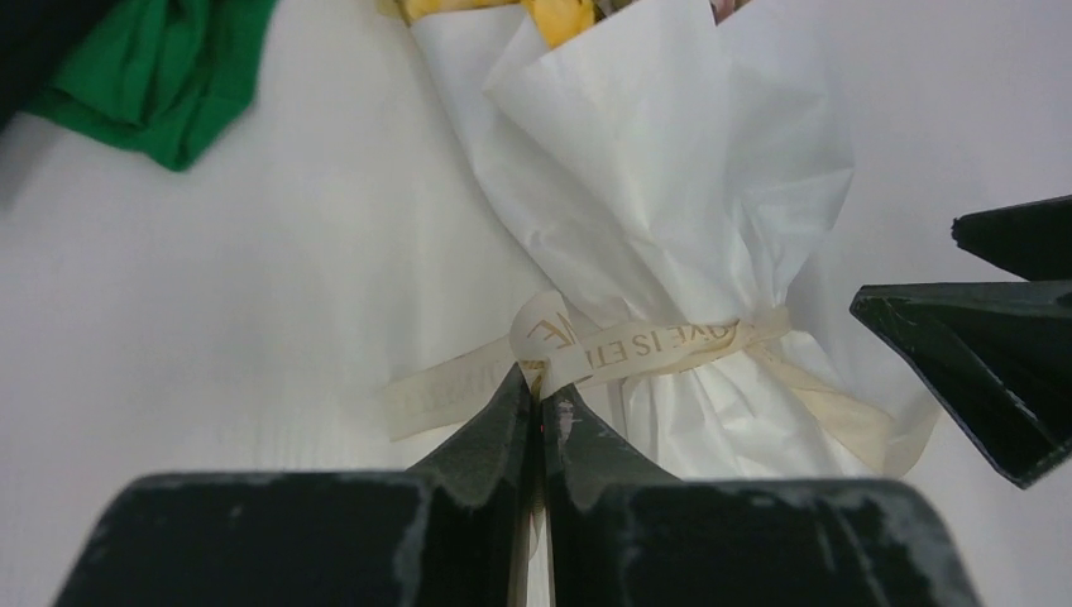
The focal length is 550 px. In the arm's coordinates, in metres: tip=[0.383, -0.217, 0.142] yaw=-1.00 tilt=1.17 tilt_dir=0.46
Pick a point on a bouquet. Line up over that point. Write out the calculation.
Bouquet: pixel (657, 165)
Going straight down, the gripper lands at: (537, 373)
Offset right in the picture ≈ 0.055 m
Offset up in the picture ≈ 0.088 m
Picture right, in the arm's axes = (cos(yaw), sin(yaw)) = (cos(-1.00), sin(-1.00)) = (0.540, -0.841)
Picture up, in the arm's axes = (-sin(yaw), cos(yaw)) = (0.841, 0.540)
Move = offset right × picture right + offset up × picture up = 0.055 × (0.540, -0.841) + 0.088 × (0.841, 0.540) = (0.104, 0.001) m
New position = tip + move = (0.383, -0.217) + (0.104, 0.001) = (0.487, -0.216) m
Distance to move = √(0.104² + 0.001²) = 0.104 m
Lined up before moving (within 0.02 m)? 0.104 ≥ 0.02, so no
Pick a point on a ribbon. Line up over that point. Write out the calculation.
Ribbon: pixel (657, 343)
Going straight down, the gripper lands at: (537, 373)
Offset right in the picture ≈ 0.070 m
Offset up in the picture ≈ 0.025 m
Picture right, in the arm's axes = (cos(yaw), sin(yaw)) = (cos(-1.00), sin(-1.00)) = (0.540, -0.841)
Picture up, in the arm's axes = (-sin(yaw), cos(yaw)) = (0.841, 0.540)
Move = offset right × picture right + offset up × picture up = 0.070 × (0.540, -0.841) + 0.025 × (0.841, 0.540) = (0.059, -0.045) m
New position = tip + move = (0.383, -0.217) + (0.059, -0.045) = (0.442, -0.262) m
Distance to move = √(0.059² + (-0.045)²) = 0.074 m
Lined up before moving (within 0.02 m)? 0.074 ≥ 0.02, so no
